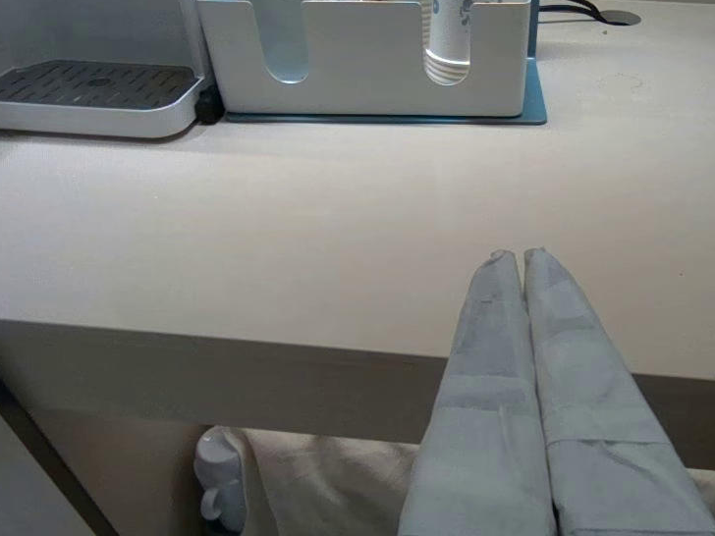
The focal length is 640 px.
Query: Pick the farther one: the surface at x=219, y=258 or the surface at x=316, y=438.
Result: The surface at x=316, y=438
Query: What's the depth to the surface at x=563, y=148?
Result: 55.1cm
Query: The surface at x=200, y=179 and the surface at x=621, y=65: which of them is farther from the lens?
Result: The surface at x=621, y=65
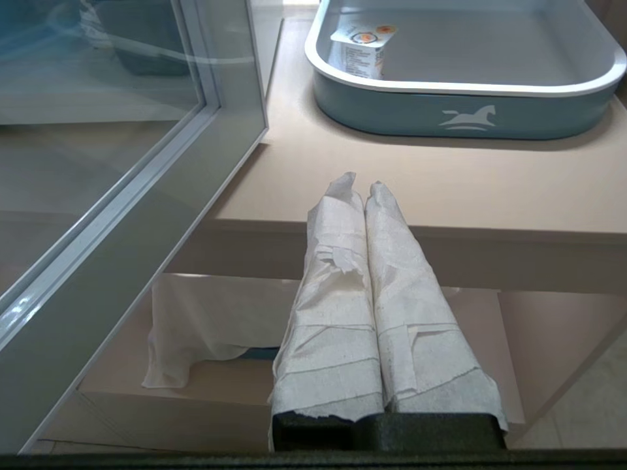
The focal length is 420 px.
Query: Pick the farther one: the surface at x=93, y=310 or the surface at x=215, y=47.
Result: The surface at x=215, y=47
Query: What's the depth to the surface at x=198, y=253?
Result: 44.1cm
Query: The surface at x=157, y=160 and the surface at x=46, y=118: which of them is farther from the lens?
Result: The surface at x=46, y=118
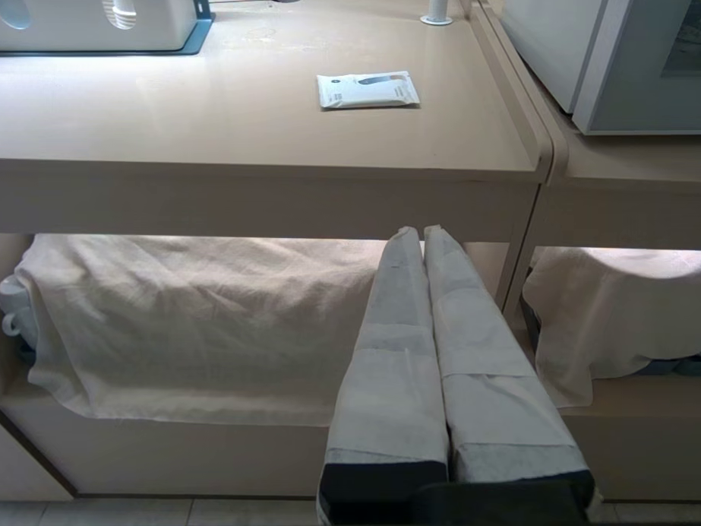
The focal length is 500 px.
Query: Pick the farther one: the surface at x=71, y=29 or the surface at x=222, y=16.
Result: The surface at x=222, y=16
Query: What's the depth to the surface at x=302, y=480?
Result: 106.4cm
Query: The surface at x=338, y=174 and the surface at x=160, y=257: which of them is farther from the lens?
Result: The surface at x=160, y=257
